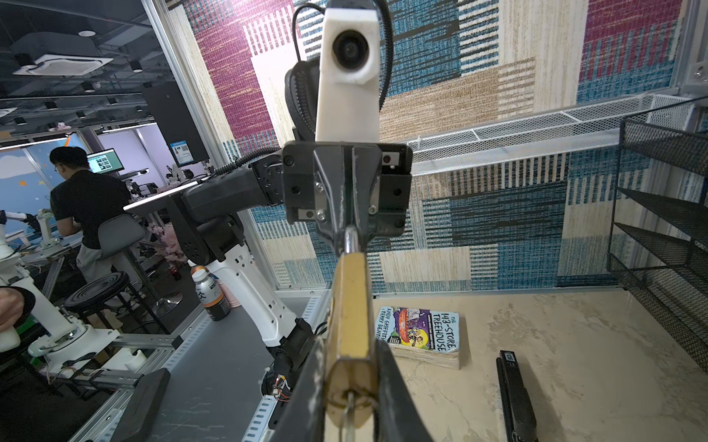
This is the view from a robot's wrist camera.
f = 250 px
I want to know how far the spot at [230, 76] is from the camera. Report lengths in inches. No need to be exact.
25 inches

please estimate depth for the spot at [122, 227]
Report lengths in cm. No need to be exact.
220 centimetres

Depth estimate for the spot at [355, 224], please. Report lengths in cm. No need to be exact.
13 centimetres

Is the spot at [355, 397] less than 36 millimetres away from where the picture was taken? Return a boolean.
false

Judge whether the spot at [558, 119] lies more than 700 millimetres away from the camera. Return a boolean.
false

